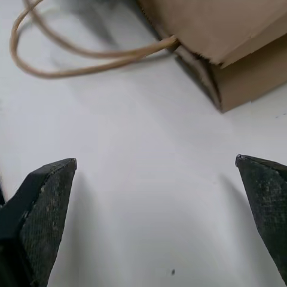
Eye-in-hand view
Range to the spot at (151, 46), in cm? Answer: It's about 16.2 cm away.
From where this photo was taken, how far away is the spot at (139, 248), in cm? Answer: Depth: 11.2 cm.
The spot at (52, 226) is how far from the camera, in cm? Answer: Estimated at 7.5 cm.
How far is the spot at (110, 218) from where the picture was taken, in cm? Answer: It's roughly 11.8 cm from the lens.
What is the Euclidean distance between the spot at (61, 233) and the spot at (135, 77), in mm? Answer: Around 114 mm, point to point.
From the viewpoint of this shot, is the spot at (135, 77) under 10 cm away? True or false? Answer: False
